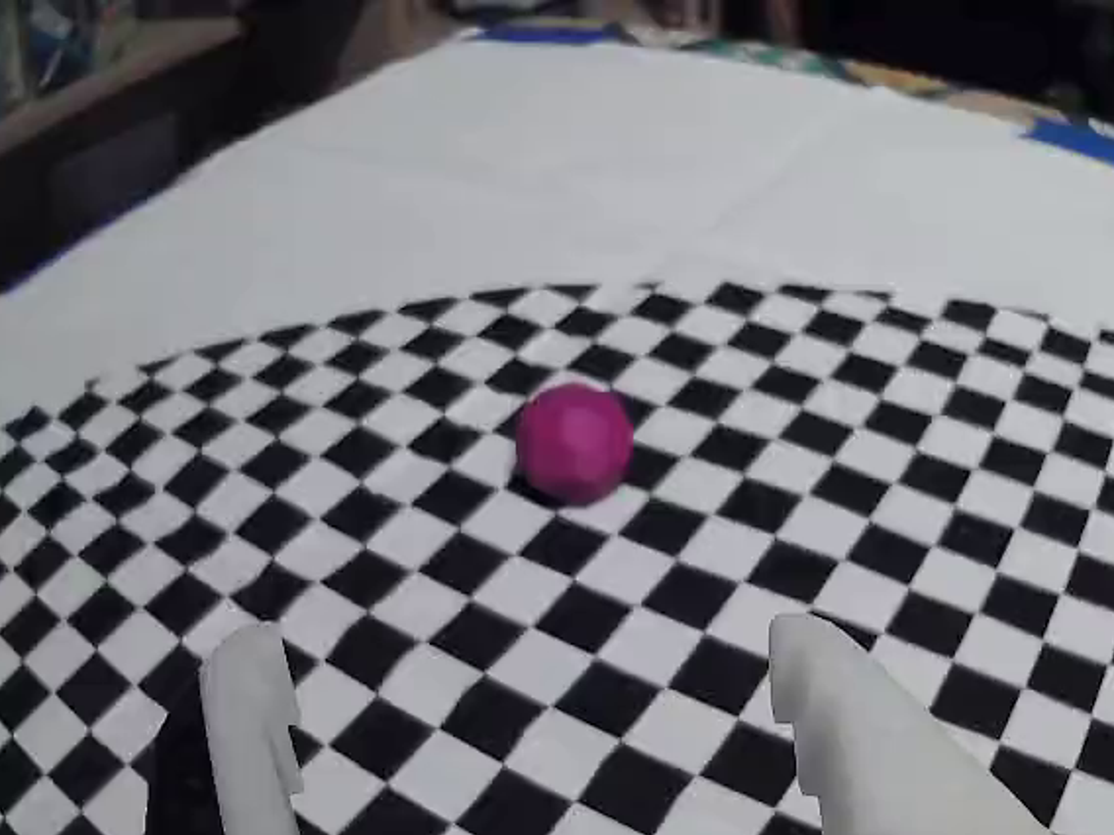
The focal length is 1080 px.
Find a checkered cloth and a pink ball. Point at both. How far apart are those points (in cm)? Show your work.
Checkered cloth: at (544, 745), depth ≈ 24.7 cm
Pink ball: at (573, 436), depth ≈ 29.7 cm
Offset across the image ≈ 7.5 cm
Depth offset = 29.7 - 24.7 = 5.0 cm
Total distance = √(offset across the image² + depth offset²) = √(7.5² + 5.0²) = 9.0 cm
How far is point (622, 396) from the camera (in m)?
0.36
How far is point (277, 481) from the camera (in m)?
0.32
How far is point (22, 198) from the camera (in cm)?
107.6
